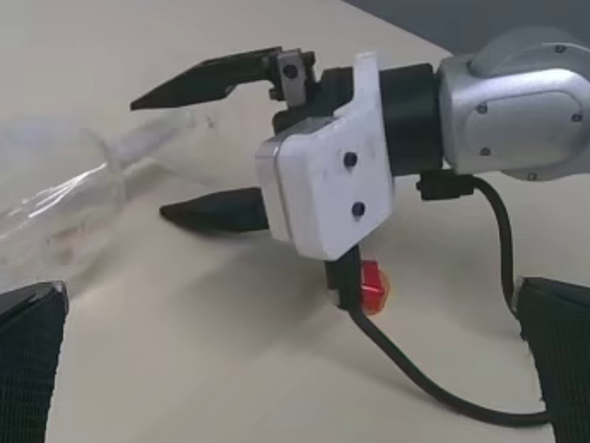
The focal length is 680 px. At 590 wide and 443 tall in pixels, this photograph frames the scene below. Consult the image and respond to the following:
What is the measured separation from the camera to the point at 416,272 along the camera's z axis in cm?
37.0

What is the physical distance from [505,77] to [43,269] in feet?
0.677

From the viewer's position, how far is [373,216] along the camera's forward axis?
0.276 meters

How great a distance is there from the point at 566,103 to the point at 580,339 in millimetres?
197

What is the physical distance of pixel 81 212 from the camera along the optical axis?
1.002 ft

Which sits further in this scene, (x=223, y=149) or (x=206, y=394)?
(x=223, y=149)

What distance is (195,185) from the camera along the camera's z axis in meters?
0.384

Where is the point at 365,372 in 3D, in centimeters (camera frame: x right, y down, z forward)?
(3.1, 6.6, 29.9)

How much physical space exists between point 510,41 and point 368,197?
8.4cm

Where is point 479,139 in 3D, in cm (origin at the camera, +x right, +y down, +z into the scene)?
(7.3, -3.2, 27.4)

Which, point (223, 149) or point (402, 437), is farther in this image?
point (223, 149)

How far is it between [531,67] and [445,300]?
0.443 ft

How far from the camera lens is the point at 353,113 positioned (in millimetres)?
260

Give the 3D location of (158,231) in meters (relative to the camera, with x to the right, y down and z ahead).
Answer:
(-0.070, 0.005, 0.342)

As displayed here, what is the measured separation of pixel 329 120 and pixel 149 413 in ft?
0.426

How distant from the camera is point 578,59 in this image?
0.264 meters

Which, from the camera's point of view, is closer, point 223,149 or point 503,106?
point 503,106

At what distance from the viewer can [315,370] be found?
11.48 inches

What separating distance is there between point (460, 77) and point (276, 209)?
9.0 cm

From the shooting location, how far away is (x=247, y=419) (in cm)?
26.0

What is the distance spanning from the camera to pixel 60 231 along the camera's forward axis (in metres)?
0.297
